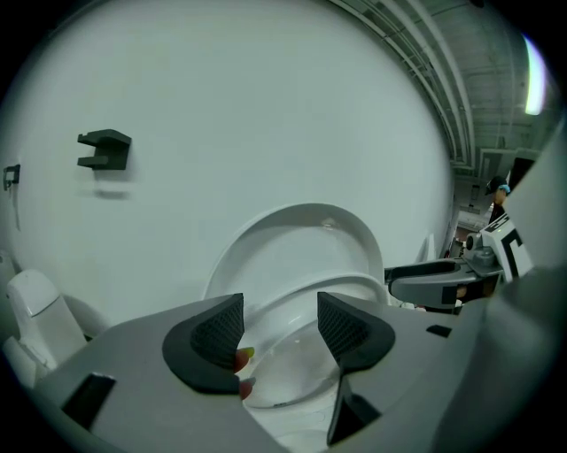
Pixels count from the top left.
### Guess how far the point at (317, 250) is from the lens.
22.4 centimetres

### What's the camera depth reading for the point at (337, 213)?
20.5 centimetres

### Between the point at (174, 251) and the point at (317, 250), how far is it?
28.6 centimetres

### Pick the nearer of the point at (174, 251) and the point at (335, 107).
the point at (174, 251)

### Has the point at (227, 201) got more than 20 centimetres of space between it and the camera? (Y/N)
Y

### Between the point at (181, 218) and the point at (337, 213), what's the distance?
30.4 centimetres

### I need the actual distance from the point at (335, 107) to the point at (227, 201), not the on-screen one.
51.8 centimetres

